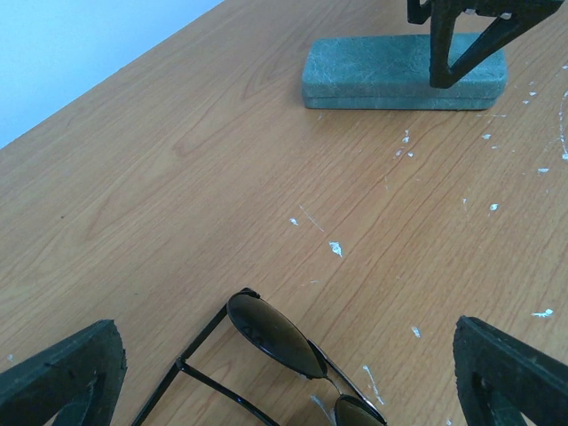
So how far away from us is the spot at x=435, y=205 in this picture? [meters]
Somewhere near 0.241 meters.

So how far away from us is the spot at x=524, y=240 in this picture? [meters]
Somewhere near 0.214 meters.

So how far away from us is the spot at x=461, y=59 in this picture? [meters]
Somewhere near 0.235 meters.

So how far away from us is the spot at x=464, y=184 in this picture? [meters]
Somewhere near 0.246 meters.

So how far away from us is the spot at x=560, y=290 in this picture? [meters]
Somewhere near 0.193 meters.

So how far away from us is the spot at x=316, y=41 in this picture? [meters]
Somewhere near 0.325 meters.

